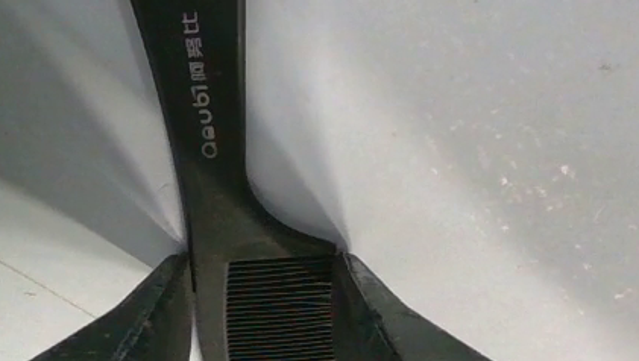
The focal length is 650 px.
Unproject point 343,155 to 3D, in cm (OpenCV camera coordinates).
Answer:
(0.4, -0.5, 12.9)

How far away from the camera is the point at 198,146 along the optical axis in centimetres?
12.5

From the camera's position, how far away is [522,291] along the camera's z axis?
16.0 centimetres

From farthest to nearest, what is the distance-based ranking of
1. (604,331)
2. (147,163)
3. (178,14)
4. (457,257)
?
(604,331), (457,257), (147,163), (178,14)

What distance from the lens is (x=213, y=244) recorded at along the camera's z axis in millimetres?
142

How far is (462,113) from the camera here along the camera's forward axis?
0.12 metres

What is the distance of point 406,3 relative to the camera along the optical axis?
109 mm

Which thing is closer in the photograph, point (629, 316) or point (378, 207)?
point (378, 207)

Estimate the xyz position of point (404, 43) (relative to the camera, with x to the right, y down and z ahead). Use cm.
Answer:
(1.4, -2.4, 11.4)

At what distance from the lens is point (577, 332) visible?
171 millimetres

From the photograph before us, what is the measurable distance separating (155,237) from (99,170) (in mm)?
21

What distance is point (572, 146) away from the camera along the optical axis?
13.1 centimetres

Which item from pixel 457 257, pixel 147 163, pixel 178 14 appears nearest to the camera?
pixel 178 14

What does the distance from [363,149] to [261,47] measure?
2.9cm

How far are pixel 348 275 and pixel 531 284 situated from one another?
0.05 metres

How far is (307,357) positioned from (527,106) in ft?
0.28

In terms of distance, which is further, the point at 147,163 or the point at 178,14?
the point at 147,163

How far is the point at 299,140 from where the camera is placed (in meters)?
0.13

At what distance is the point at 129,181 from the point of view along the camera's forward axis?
0.13 m

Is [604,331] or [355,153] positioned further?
[604,331]

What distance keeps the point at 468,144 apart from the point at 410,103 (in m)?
0.02

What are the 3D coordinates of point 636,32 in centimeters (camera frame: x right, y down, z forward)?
(5.4, -2.5, 11.6)

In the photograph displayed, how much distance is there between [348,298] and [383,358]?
3.2 cm
